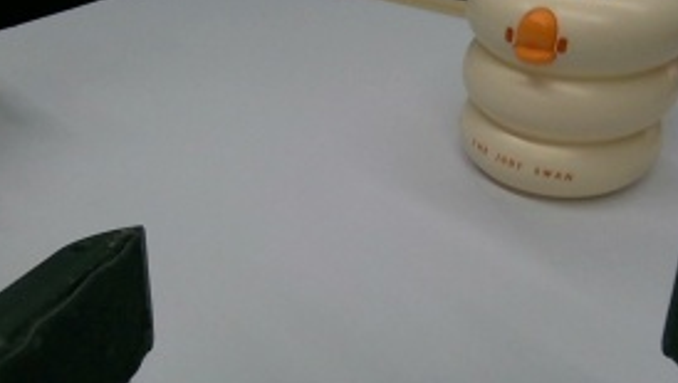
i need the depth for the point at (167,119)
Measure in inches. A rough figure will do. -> 14 inches
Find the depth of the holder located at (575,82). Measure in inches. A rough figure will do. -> 9 inches
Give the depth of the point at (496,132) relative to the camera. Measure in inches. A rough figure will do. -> 10 inches
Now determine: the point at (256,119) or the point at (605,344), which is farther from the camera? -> The point at (256,119)
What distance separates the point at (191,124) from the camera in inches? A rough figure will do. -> 14 inches
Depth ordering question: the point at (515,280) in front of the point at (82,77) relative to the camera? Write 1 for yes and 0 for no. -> 1
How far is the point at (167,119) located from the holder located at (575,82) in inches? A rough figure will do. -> 10 inches
